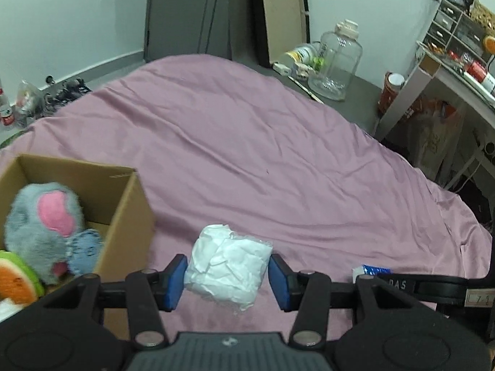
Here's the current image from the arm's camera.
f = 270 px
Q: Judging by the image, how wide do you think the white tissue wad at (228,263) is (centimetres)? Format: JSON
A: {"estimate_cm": 3.9}
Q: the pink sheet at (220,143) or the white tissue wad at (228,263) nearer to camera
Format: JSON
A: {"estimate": "white tissue wad"}
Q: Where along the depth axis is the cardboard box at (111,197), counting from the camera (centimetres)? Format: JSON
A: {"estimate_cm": 24.0}
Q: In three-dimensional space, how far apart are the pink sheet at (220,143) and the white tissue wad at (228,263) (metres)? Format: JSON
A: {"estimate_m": 0.286}
